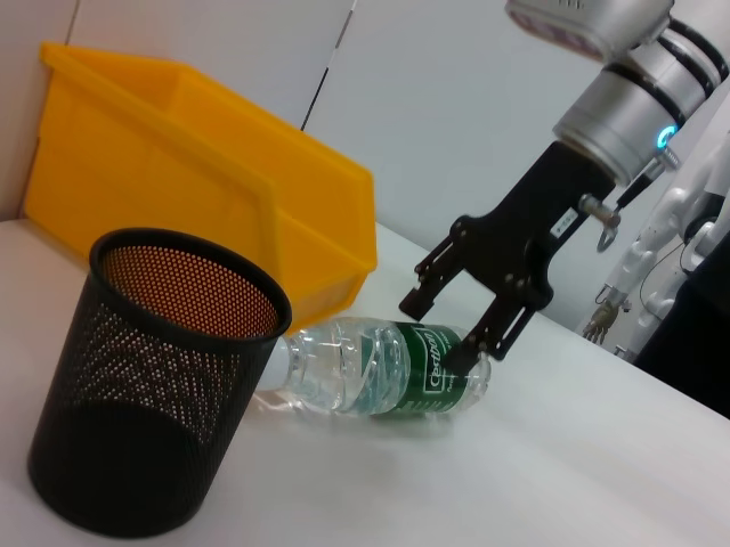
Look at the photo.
From where the picture was taken, the pen holder at pixel [148, 400] is about 268 millimeters away.
The distance from the camera to the surface at [349, 103] exceeds that to the surface at [237, 180] by 425 millimeters.
For the surface at [48, 507] versus the surface at [364, 402], the deeper object is the surface at [364, 402].
In the real scene, the surface at [237, 180] and the pen holder at pixel [148, 400] are separated by 170 millimeters, point to point.
